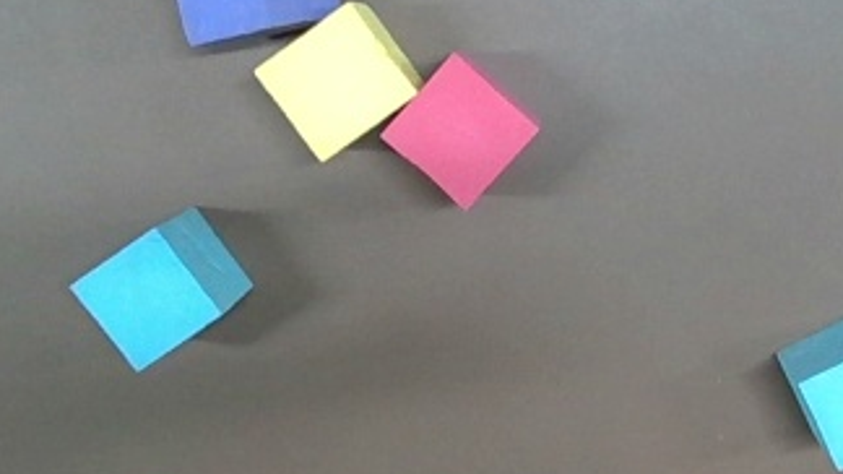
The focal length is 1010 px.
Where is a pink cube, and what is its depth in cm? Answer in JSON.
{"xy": [461, 131], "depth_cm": 53.0}
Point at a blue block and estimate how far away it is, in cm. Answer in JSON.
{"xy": [173, 282], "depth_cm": 53.2}
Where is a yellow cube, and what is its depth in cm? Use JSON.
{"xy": [344, 74], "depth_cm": 51.9}
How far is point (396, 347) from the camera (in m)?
0.61
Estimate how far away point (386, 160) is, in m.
0.59
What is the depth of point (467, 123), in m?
0.53
